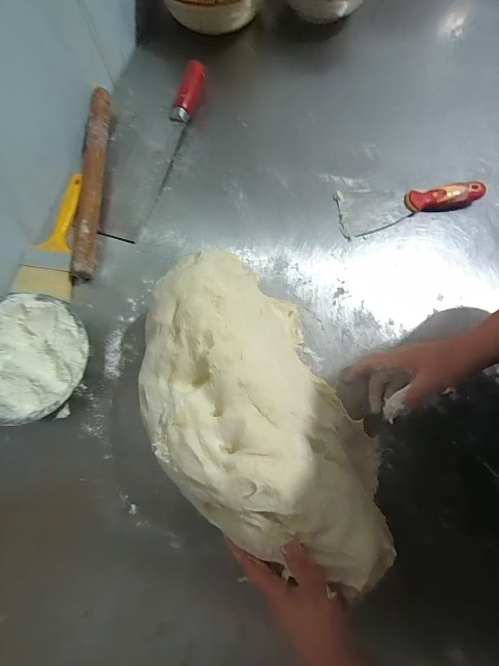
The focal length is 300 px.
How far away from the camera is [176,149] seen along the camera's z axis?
464 millimetres

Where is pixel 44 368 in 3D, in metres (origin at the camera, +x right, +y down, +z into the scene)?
(-0.247, 0.043, 0.367)

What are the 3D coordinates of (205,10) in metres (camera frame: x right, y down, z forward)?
(-0.067, -0.487, 0.460)

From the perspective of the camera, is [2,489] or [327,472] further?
[2,489]

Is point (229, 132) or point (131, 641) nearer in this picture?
point (131, 641)

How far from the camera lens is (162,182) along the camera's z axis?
0.45 meters

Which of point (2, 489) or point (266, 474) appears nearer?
point (266, 474)

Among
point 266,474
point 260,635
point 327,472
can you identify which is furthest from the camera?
point 260,635

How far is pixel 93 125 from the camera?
1.456ft

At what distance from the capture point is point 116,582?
389 millimetres

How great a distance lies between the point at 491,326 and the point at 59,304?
47.9cm

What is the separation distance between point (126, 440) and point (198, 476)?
16.5 centimetres

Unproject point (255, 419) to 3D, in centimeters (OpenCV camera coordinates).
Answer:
(0.6, 7.7, 27.1)

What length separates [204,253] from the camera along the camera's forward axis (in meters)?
0.33

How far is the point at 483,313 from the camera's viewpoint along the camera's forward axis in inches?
15.91

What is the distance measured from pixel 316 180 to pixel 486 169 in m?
0.27

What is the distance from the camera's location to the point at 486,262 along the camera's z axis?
447mm

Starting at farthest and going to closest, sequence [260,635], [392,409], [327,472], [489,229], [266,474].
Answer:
[489,229] > [260,635] > [392,409] > [327,472] > [266,474]

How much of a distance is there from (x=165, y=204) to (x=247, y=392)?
0.32 metres

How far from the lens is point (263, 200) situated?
457 millimetres

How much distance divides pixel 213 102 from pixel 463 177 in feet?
1.34

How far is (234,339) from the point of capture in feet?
0.96

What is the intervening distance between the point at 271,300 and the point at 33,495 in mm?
464
